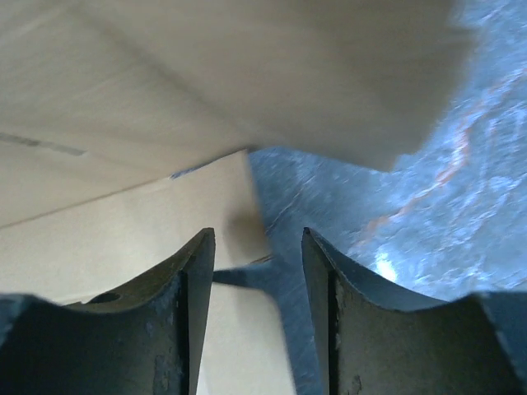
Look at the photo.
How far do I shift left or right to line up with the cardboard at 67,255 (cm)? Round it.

Probably 13 centimeters to the left.

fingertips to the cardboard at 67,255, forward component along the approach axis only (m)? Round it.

0.03 meters.

